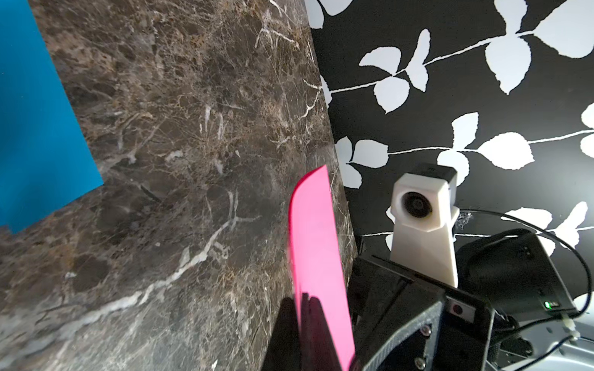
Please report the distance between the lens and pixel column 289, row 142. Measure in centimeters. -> 36.5
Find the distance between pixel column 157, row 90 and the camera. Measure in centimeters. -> 17.7
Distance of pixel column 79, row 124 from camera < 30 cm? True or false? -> true
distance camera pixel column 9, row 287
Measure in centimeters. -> 11.1
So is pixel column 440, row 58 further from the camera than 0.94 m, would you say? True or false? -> false
